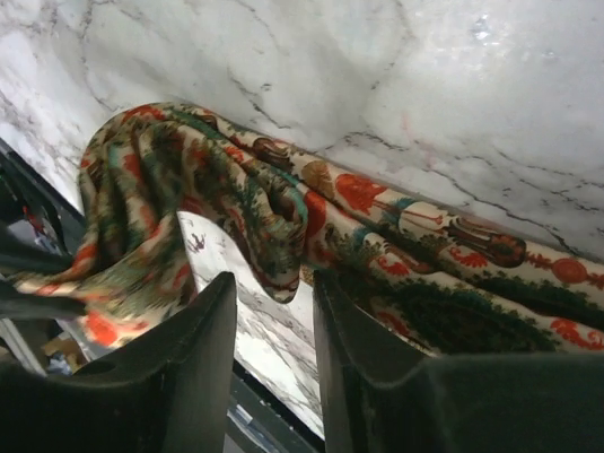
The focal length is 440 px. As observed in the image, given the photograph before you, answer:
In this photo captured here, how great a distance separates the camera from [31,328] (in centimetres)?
252.5

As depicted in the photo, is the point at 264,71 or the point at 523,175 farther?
the point at 264,71

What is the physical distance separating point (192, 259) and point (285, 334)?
7.2 cm

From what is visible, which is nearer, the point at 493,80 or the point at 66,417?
the point at 66,417

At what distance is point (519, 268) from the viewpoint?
0.101 meters

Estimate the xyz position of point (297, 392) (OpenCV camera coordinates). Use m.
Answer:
(-0.003, 0.091, 0.244)

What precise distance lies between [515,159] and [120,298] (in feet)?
0.344

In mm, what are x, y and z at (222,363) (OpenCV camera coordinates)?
(-21, 37, 119)

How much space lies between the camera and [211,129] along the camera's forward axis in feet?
0.517

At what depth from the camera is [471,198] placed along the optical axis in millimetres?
107

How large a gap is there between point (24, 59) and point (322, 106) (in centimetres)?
25.8

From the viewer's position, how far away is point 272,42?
125 mm

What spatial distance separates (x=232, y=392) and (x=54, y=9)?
274 millimetres

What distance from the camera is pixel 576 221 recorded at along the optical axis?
9.2 cm

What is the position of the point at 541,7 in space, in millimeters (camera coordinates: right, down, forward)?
(42, -39, 78)

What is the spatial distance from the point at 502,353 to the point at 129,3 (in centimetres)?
17.3

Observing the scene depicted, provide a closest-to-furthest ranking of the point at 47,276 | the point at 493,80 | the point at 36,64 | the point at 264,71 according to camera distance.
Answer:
the point at 493,80, the point at 47,276, the point at 264,71, the point at 36,64

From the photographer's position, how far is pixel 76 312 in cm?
12.1

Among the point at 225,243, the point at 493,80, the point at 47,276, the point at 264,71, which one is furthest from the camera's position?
the point at 225,243

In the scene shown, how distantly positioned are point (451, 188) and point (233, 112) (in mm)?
82

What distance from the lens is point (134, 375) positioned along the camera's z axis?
0.067 m

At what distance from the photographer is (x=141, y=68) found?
0.603 ft

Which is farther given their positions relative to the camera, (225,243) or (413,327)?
(225,243)
